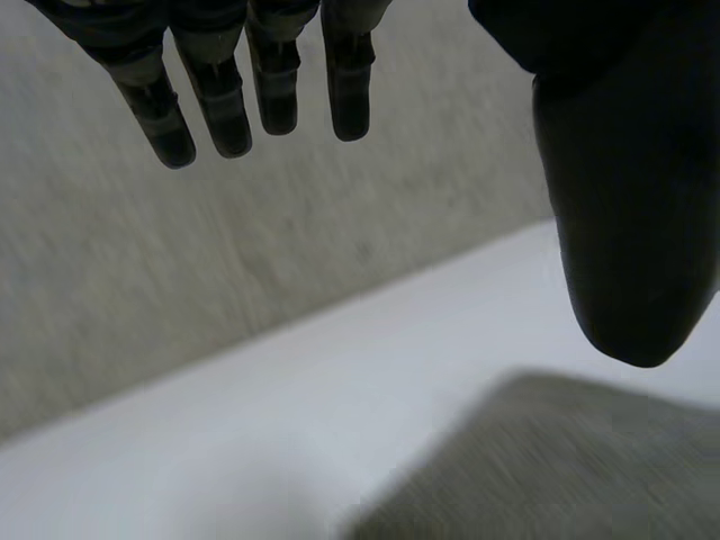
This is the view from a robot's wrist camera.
The estimated depth of the spot at pixel (x=444, y=304) from the camera is 24.8 in.
The camera is separated from the spot at pixel (x=542, y=273) by 26.2 in.
The distance separating the spot at pixel (x=444, y=304) and the spot at pixel (x=322, y=498) is roughly 14.5 in.
The depth of the spot at pixel (x=124, y=125) is 22.2 in.
